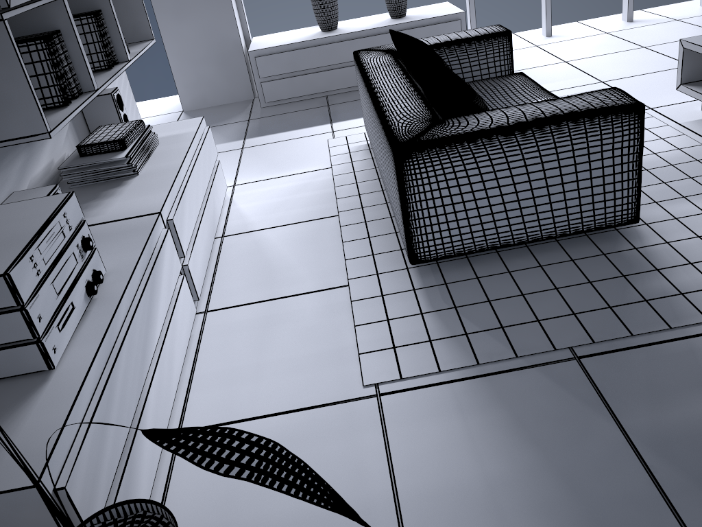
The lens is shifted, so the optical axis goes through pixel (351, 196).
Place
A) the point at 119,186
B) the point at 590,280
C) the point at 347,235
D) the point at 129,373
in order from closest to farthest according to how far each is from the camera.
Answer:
the point at 129,373
the point at 590,280
the point at 119,186
the point at 347,235

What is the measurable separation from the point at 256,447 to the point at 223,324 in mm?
1516

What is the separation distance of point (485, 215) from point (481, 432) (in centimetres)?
82

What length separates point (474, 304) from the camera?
6.91 feet

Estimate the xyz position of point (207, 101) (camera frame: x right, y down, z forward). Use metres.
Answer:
(-1.19, -0.79, 5.01)

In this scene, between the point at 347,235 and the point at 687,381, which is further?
the point at 347,235

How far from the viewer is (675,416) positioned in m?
1.56

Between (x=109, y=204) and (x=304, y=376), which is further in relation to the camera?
(x=109, y=204)

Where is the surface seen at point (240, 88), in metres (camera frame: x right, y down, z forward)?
(-0.91, -0.89, 4.99)

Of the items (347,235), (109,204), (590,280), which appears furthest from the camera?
(347,235)

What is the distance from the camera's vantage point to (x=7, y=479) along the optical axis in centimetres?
114

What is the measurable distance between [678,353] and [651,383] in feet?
0.53

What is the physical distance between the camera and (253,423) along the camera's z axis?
1780 millimetres

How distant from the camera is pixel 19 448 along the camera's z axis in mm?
1213

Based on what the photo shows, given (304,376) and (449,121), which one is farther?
(449,121)

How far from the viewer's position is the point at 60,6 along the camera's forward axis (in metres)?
2.33

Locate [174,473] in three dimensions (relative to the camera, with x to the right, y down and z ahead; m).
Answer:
(-0.49, 0.76, 1.66)

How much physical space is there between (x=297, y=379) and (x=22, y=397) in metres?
0.81

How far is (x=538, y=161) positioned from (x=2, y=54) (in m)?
1.79

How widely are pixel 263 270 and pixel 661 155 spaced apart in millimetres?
1952

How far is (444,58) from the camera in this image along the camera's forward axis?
11.1 ft

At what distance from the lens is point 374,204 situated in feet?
9.58

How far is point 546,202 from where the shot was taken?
220 cm
